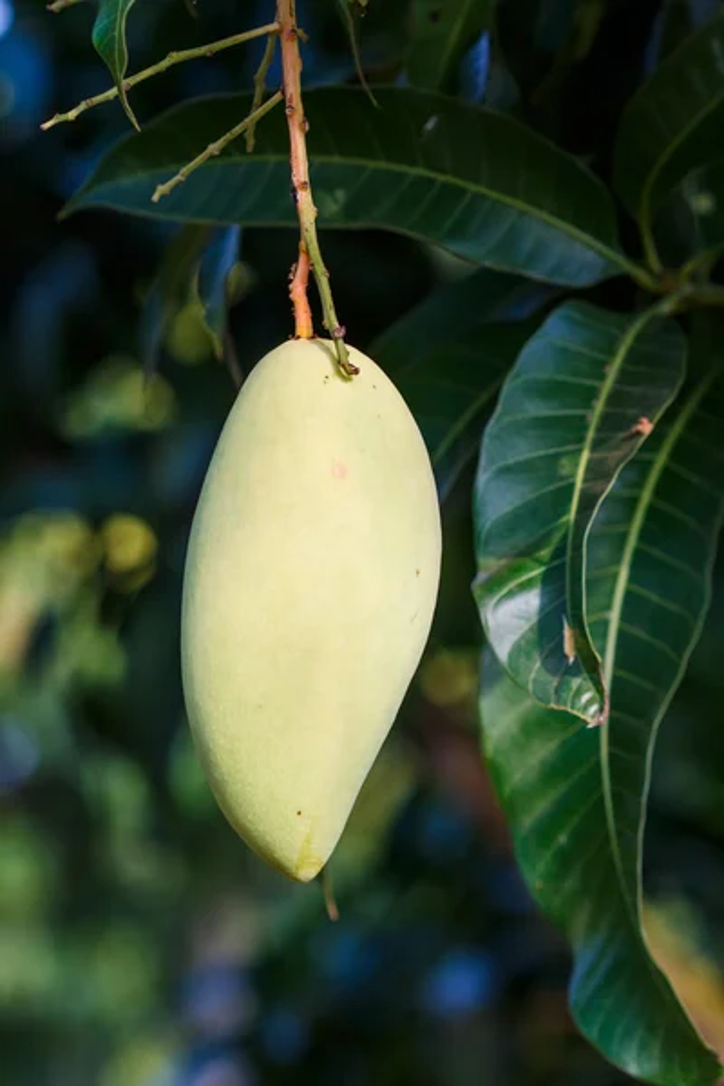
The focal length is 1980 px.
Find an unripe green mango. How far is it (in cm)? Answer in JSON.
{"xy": [308, 598], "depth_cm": 49.3}
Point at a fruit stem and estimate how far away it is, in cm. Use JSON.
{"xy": [301, 295], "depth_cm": 53.0}
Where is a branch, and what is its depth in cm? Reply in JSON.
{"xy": [160, 67], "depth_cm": 51.3}
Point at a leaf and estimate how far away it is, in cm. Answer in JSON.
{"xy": [381, 180], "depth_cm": 66.7}
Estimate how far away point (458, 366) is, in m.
0.695
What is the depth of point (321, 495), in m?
0.499
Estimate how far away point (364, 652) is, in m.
0.499
